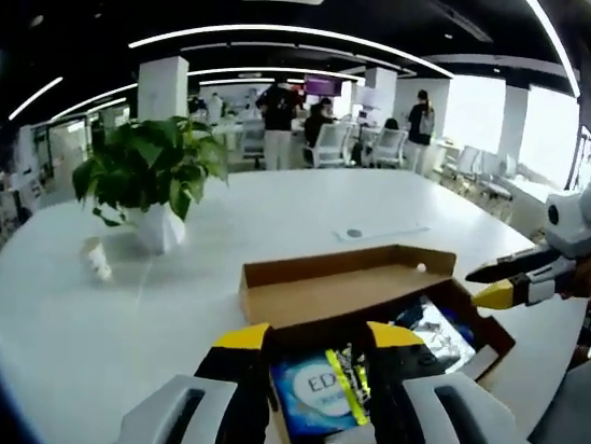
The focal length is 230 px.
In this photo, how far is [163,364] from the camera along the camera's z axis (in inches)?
9.33

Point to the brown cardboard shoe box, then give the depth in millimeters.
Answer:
[367, 291], 296 millimeters

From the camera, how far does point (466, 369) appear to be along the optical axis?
6.44 inches

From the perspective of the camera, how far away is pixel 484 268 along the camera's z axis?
0.665 feet

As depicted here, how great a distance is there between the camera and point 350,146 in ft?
11.767

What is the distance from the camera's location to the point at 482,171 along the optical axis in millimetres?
2800

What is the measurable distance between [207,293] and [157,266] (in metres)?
0.154

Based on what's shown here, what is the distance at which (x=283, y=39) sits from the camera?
12.874 ft

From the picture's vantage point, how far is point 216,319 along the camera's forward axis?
324 millimetres

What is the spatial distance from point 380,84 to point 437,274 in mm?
6276

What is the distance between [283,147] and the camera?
8.999ft

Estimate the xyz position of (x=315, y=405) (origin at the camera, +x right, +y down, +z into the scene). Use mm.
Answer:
(16, 194, 183)

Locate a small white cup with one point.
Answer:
[97,259]

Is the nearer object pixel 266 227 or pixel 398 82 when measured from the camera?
pixel 266 227

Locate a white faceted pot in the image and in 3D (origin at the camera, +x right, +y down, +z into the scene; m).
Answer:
(162, 231), at (-0.295, 0.019, 0.440)

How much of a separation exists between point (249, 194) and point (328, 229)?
0.338 metres

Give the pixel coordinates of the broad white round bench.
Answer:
[129, 313]

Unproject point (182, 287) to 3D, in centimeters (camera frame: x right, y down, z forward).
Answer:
(-21.6, 12.0, 38.1)

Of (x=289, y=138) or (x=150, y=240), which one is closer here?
(x=150, y=240)

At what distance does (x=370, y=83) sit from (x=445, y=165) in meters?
3.142

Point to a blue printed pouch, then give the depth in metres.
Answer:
(312,390), 0.200 metres

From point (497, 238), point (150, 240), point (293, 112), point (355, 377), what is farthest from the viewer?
point (293, 112)
